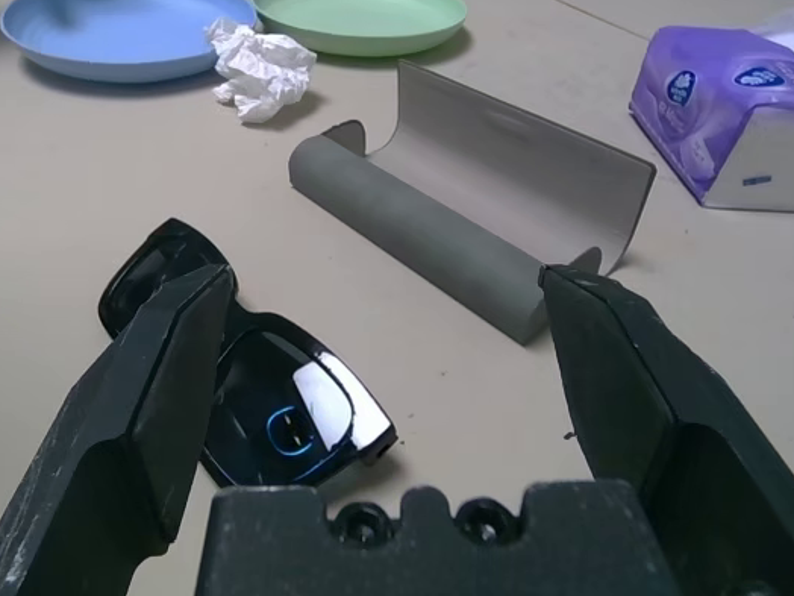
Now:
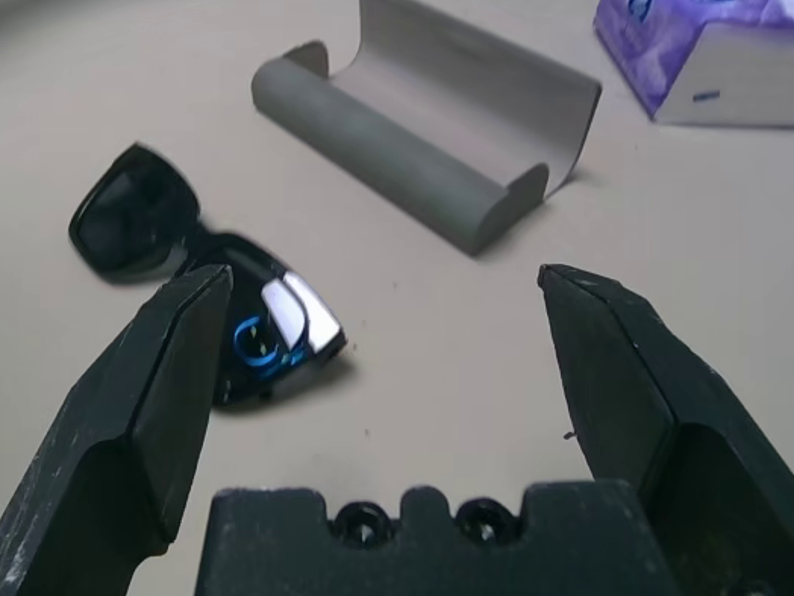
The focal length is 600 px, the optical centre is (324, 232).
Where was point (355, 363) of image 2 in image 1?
[403, 461]
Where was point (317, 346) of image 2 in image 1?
[363, 443]
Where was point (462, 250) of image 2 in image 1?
[513, 339]
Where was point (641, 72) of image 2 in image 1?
[685, 155]
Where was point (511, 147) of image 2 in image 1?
[559, 230]
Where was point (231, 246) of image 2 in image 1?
[268, 329]
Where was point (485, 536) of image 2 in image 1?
on the gripper
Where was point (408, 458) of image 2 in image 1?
hidden
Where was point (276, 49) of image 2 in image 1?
[315, 131]
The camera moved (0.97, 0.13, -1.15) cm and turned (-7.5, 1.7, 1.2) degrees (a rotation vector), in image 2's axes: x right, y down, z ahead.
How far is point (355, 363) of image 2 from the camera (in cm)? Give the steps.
In image 1: (403, 461)
Lens distortion: small
With the camera's turn undone = (403, 461) rotated by (7.5, -1.7, -1.2) degrees = (386, 373)
Parallax in x = 386 - 355 = 31 px
Pixels from centre = 386 - 324 = 62 px
Depth = (focal length * move right - pixels from centre * move ahead) / parallax = (600 * 0.97 - 62 * (-1.15)) / 31 = (582 - (-71.3)) / 31 = 653.3 / 31 = 21.1 cm
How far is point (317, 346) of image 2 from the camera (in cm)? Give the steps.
In image 1: (363, 443)
Lens distortion: small
With the camera's turn undone = (363, 443) rotated by (7.5, -1.7, -1.2) degrees = (347, 357)
Parallax in x = 347 - 317 = 30 px
Pixels from centre = 347 - 324 = 23 px
Depth = (focal length * move right - pixels from centre * move ahead) / parallax = (600 * 0.97 - 23 * (-1.15)) / 30 = (582 - (-26.45)) / 30 = 608.45 / 30 = 20.3 cm
